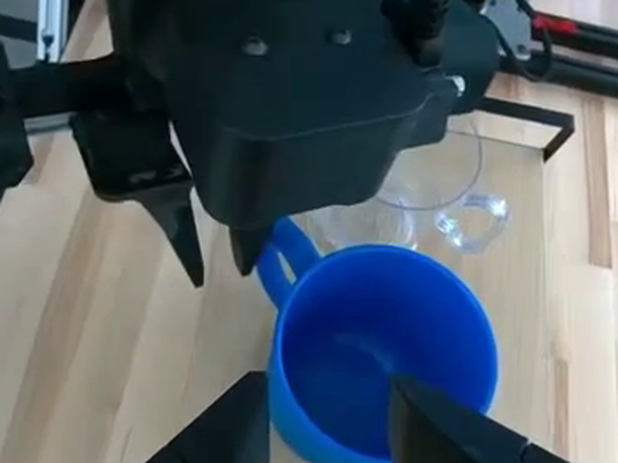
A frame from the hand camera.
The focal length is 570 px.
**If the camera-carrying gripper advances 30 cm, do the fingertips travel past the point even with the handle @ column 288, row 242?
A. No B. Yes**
B. Yes

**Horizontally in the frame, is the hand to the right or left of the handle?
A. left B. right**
B. right

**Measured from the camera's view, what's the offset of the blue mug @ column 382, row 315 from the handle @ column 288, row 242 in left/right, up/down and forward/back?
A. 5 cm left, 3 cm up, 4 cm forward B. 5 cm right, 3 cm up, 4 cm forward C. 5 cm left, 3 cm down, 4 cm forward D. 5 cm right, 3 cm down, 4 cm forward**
D. 5 cm right, 3 cm down, 4 cm forward

